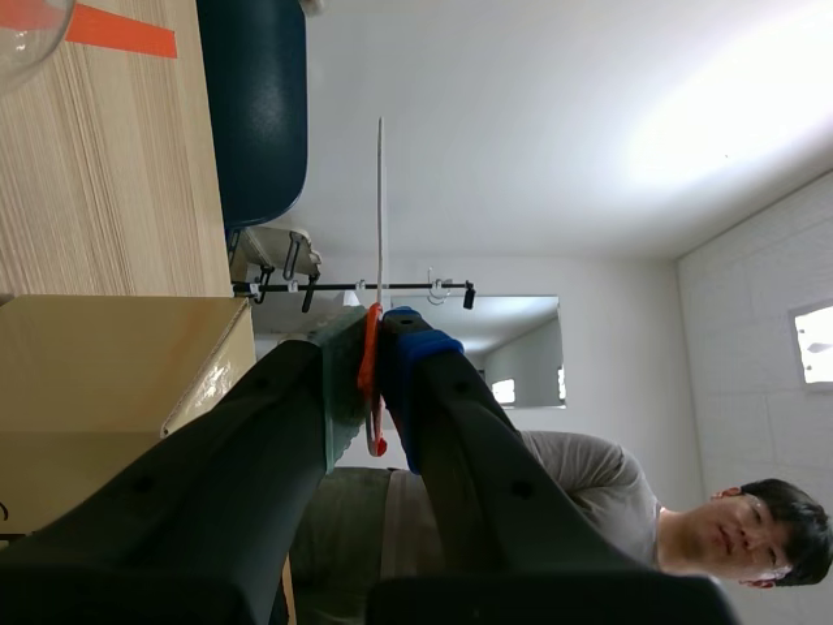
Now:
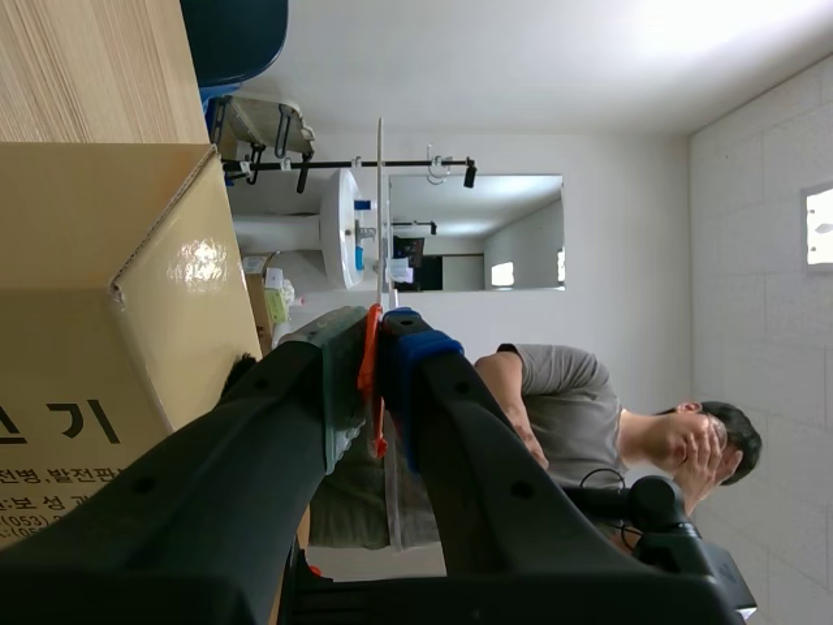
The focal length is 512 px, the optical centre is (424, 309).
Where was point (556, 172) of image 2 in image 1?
[552, 293]
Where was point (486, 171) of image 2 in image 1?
[484, 292]
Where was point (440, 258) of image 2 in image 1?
hidden
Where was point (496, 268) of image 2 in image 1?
[497, 386]
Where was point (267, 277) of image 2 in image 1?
hidden
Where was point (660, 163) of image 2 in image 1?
[651, 285]
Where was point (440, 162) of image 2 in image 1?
[440, 284]
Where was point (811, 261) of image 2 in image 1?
[809, 379]
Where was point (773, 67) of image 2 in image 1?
[746, 200]
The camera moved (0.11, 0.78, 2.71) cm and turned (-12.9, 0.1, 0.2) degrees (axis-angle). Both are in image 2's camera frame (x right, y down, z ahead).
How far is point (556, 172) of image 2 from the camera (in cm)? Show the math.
Match in image 1: (552, 293)
Lens distortion: small
Without the rotation = (552, 293) rotated by (12.9, -0.1, -0.2) degrees = (555, 174)
Shift in y = 174 - 172 = 2 px, too small to triangulate
Estimated depth ~ 255.4 cm
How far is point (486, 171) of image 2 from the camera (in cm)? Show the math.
Match in image 1: (484, 292)
Lens distortion: small
Without the rotation = (484, 292) rotated by (12.9, -0.1, -0.2) degrees = (485, 174)
Shift in y = 174 - 171 = 3 px, too small to triangulate
Estimated depth ~ 255.5 cm
